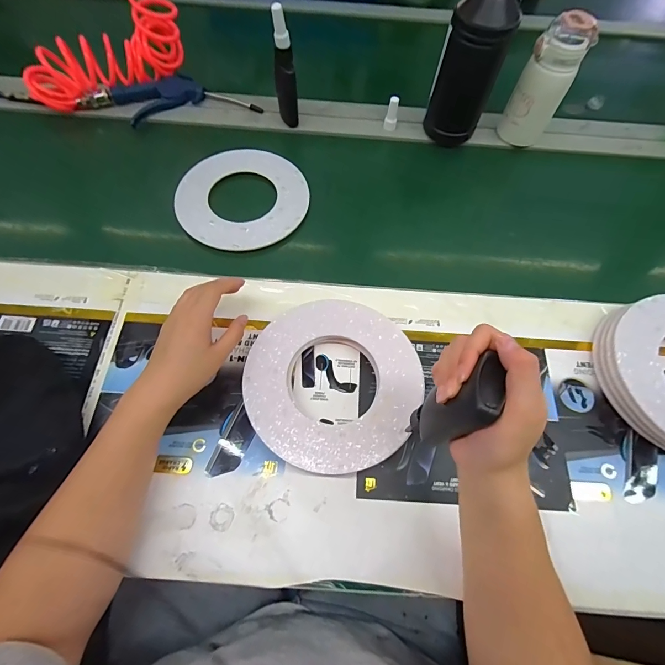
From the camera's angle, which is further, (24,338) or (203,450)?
(24,338)

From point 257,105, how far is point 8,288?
58.7 centimetres

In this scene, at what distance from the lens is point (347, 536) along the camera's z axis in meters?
0.370

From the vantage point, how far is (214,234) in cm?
51.0

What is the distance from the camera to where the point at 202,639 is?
429 mm

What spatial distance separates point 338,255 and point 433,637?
86.3cm

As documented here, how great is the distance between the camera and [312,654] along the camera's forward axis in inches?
12.78

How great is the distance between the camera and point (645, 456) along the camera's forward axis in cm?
40.2

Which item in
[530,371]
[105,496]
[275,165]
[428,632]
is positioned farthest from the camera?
[275,165]

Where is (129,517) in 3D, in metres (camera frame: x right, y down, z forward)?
(-0.197, 0.180, 0.350)

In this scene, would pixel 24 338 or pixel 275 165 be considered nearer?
pixel 24 338

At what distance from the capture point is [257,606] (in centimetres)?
44.8

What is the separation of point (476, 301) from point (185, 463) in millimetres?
407

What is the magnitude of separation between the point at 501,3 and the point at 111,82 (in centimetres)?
58.6

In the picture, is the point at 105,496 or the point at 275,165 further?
the point at 275,165

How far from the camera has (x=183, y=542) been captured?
0.358m

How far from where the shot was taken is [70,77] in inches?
22.77

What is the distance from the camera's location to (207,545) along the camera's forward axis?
14.12 inches

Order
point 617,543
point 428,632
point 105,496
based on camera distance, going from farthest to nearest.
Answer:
point 428,632, point 617,543, point 105,496

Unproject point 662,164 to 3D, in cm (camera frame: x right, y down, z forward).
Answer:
(62.3, -31.7, 68.1)

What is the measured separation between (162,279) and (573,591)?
0.556 metres

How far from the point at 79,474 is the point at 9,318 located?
10.56 inches

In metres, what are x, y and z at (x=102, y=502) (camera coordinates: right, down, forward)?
(-0.209, 0.155, 0.328)
